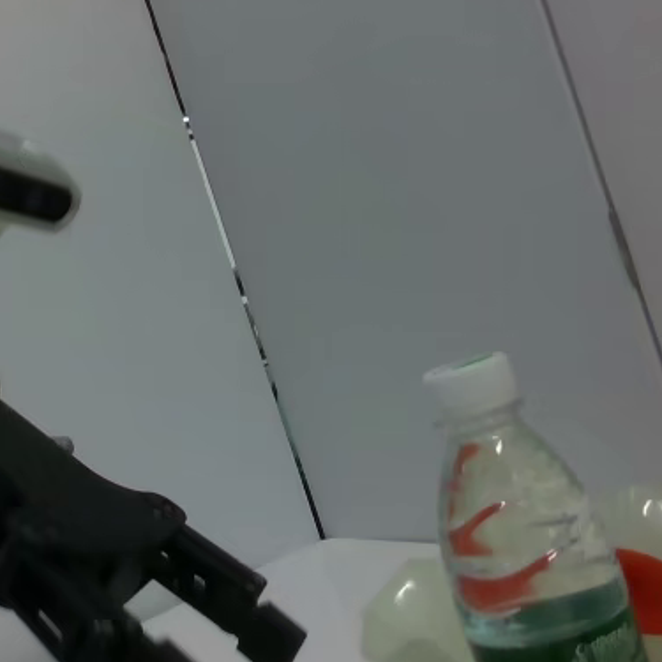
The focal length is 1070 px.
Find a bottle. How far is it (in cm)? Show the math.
Pixel: (541, 592)
Edge pixels: (451, 581), (601, 535)
Span in the image = sqrt((601 - 451)^2 + (581 - 535)^2) = 157 px
Real span: about 5.4 cm
Depth = focal length * real span / span in the image = 1070 * 5.4 / 157 = 36.8 cm
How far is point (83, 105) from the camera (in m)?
0.93
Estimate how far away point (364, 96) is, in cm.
76.7
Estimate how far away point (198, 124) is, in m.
0.95
